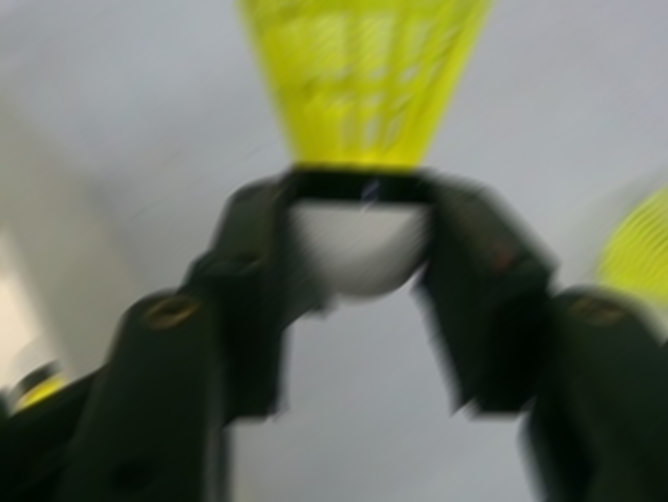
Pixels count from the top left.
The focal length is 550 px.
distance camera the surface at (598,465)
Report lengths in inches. 2.5 in.
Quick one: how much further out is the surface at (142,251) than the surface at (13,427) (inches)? 7.4 in.
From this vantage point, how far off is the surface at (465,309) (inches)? 3.5 in.
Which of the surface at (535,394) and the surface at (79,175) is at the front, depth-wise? The surface at (535,394).
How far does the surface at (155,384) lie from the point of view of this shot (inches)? 2.5 in.
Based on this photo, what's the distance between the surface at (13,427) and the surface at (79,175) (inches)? 8.5 in.
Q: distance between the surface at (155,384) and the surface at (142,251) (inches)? 7.8 in.
